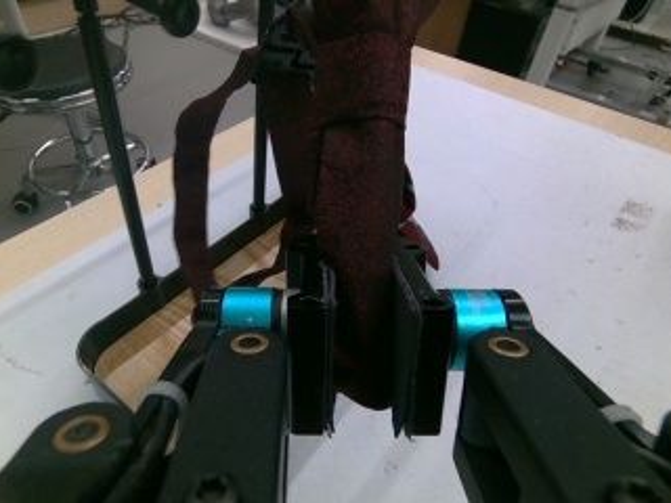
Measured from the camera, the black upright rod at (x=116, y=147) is 186 mm away.
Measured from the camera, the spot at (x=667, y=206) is 411 mm away.
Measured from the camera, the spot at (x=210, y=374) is 62 mm away.
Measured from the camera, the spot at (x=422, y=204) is 377 mm away.
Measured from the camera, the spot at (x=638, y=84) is 2204 mm away.
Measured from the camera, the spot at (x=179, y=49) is 2155 mm away.
